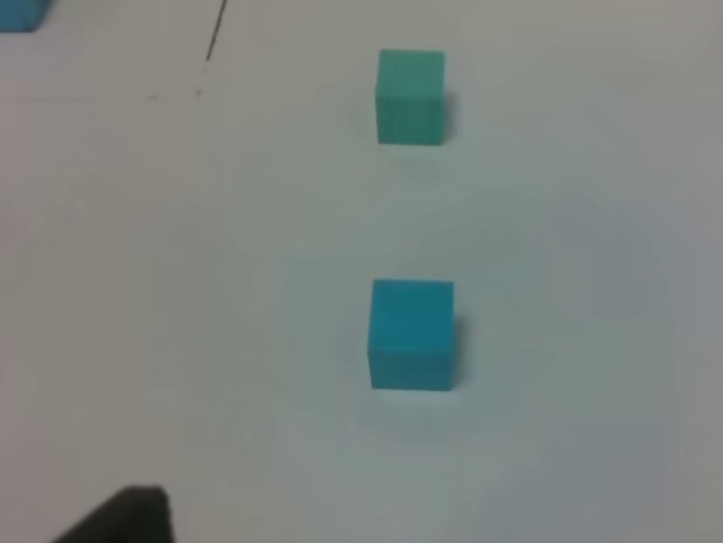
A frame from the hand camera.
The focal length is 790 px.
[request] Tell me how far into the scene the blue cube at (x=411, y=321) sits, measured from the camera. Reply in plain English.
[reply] The distance between the camera and the blue cube at (x=411, y=321) comes out to 37.9 cm.
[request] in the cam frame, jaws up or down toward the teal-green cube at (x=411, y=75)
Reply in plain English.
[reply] For the fingers to point right at the teal-green cube at (x=411, y=75), the wrist-cam view says move up.
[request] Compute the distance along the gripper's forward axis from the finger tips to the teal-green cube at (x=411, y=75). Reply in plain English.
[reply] In the pointing direction, the distance still to close between the jaws and the teal-green cube at (x=411, y=75) is 40.3 cm.
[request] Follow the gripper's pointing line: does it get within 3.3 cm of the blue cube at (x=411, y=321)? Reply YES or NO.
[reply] NO
